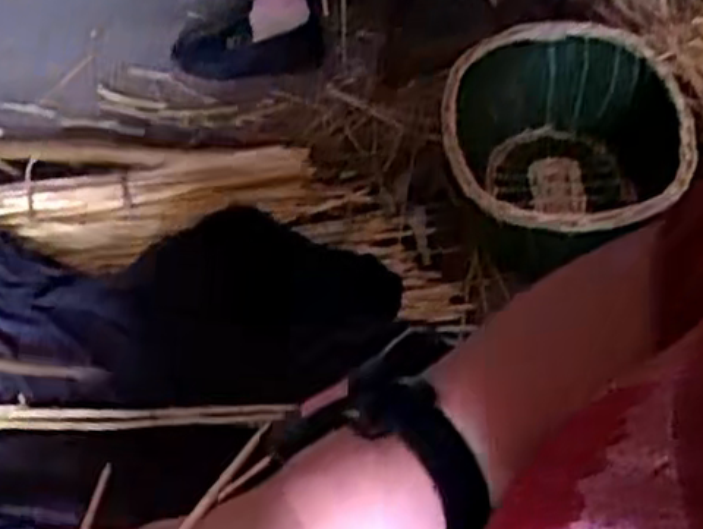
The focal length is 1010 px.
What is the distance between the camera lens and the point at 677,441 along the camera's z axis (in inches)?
9.23

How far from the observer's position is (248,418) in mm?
1158

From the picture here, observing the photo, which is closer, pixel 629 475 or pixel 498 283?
pixel 629 475

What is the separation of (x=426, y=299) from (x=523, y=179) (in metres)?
0.339

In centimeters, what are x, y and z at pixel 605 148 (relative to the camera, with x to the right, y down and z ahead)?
(39.5, -18.1, 161.3)

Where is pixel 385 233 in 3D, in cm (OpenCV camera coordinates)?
(4.8, -4.4, 145.3)

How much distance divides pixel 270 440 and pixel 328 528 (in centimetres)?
9.1

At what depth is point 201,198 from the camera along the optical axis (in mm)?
1451

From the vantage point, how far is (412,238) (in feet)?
4.802

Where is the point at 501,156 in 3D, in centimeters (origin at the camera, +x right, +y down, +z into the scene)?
(23.4, -17.1, 160.6)

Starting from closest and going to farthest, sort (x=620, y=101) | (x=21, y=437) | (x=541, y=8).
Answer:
(x=21, y=437) < (x=620, y=101) < (x=541, y=8)

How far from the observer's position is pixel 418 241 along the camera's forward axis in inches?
57.92

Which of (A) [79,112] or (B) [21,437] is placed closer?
(B) [21,437]

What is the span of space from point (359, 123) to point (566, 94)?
33.5cm

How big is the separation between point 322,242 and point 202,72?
54.6cm

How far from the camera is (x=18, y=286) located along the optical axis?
124.5 cm

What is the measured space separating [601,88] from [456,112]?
23.7 centimetres

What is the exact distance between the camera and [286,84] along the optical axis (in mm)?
1740

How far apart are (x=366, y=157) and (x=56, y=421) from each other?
69.8 centimetres

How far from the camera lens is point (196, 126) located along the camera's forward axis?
1.659 metres

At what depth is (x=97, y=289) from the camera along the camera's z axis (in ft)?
4.048

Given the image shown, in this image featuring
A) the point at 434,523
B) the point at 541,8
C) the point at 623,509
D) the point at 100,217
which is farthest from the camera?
the point at 541,8

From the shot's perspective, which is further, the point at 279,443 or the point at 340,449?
the point at 279,443
